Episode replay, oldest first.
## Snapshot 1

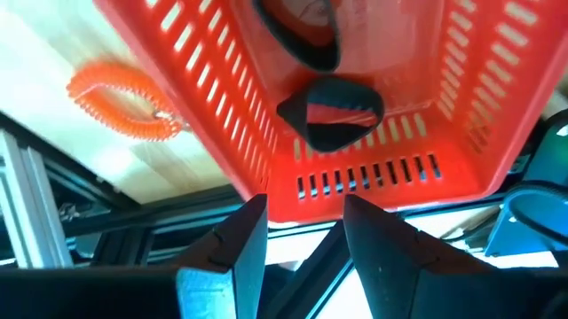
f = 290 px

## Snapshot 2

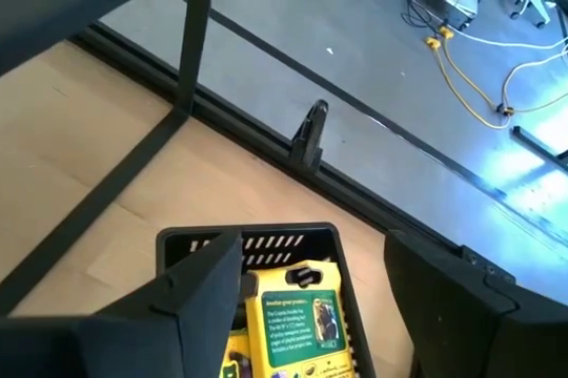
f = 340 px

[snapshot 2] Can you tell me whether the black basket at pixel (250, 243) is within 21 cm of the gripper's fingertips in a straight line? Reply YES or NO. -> YES
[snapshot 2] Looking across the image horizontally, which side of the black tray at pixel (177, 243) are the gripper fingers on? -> Right
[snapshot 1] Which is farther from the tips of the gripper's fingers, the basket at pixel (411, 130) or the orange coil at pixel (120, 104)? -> The orange coil
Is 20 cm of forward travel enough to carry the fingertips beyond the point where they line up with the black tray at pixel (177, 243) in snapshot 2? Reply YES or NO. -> YES
